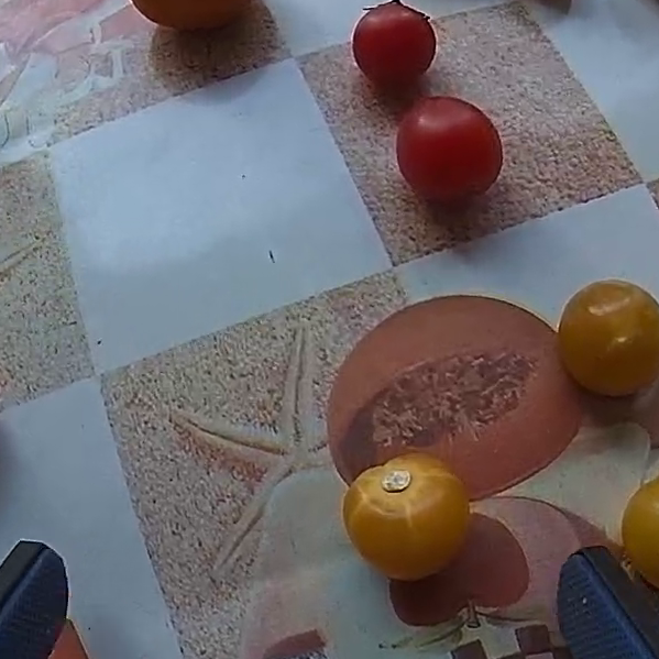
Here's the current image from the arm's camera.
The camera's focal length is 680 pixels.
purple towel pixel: Not in the image
yellow tomato position in the image: <407, 517>
